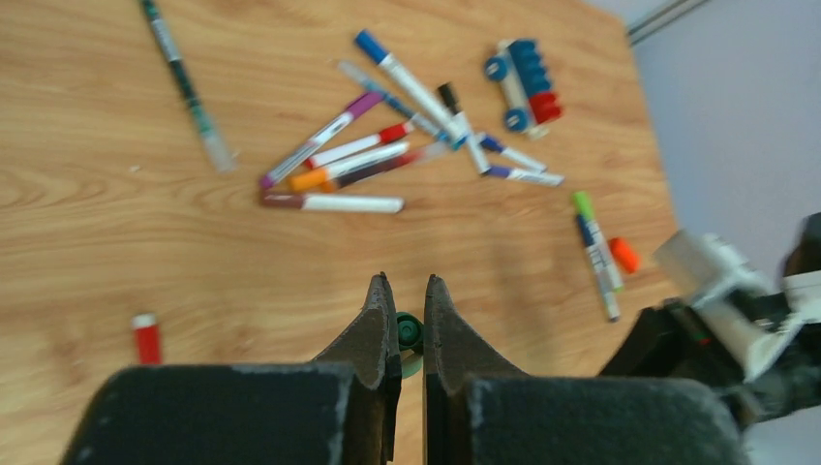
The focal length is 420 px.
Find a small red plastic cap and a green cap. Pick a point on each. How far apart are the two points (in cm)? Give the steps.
Small red plastic cap: pixel (628, 259), depth ≈ 55.4 cm
Green cap: pixel (583, 202), depth ≈ 52.7 cm
Offset in the image plane ≈ 10.2 cm
Depth offset = 55.4 - 52.7 = 2.7 cm
Distance = √(offset in the image plane² + depth offset²) = √(10.2² + 2.7²) = 10.6 cm
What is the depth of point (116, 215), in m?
0.256
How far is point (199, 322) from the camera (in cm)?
26.9
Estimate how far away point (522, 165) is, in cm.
48.8
